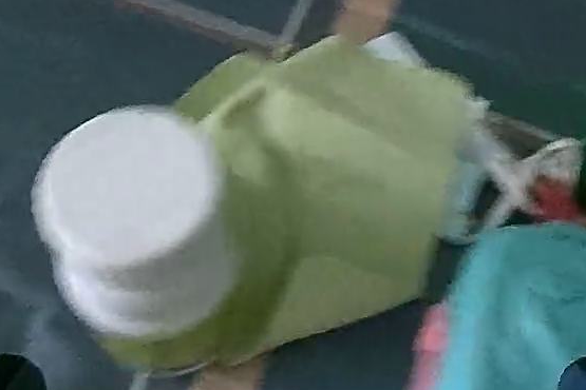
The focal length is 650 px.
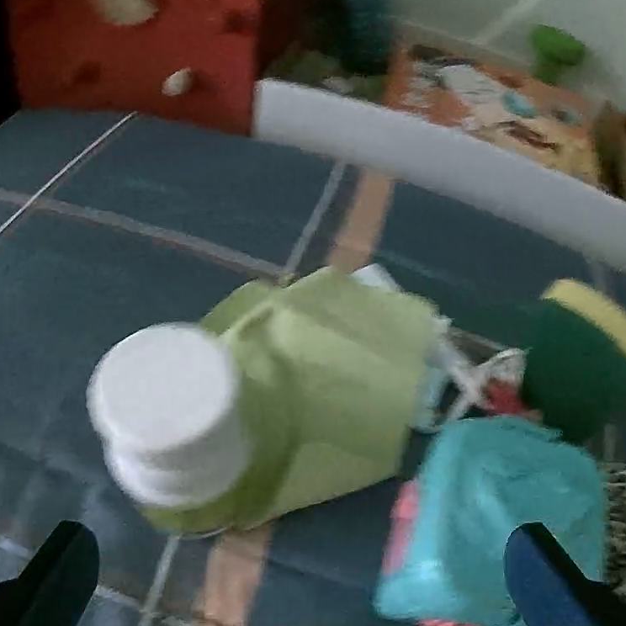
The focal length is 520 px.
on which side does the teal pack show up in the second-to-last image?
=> right
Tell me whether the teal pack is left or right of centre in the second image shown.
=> right
